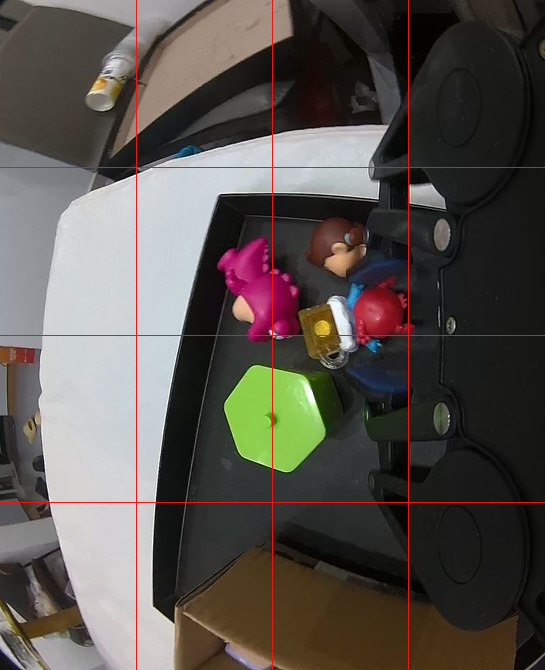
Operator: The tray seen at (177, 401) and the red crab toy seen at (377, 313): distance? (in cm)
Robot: 15cm.
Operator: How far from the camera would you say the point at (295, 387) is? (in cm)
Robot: 15cm.
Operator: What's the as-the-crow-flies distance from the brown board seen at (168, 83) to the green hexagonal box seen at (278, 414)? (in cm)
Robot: 54cm.
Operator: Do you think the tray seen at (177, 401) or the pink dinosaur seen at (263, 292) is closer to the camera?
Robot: The pink dinosaur.
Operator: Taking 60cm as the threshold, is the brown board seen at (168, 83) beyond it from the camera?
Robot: No.
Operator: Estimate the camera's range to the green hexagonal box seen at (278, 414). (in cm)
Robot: 15cm.
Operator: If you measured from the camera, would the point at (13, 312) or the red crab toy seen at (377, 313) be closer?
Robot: The red crab toy seen at (377, 313).
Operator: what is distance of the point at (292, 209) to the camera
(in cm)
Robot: 20cm.
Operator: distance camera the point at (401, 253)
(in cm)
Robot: 9cm.
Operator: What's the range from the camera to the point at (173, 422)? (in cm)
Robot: 21cm.
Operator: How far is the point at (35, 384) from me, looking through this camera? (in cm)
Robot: 157cm.
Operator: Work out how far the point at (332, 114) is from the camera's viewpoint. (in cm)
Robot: 43cm.
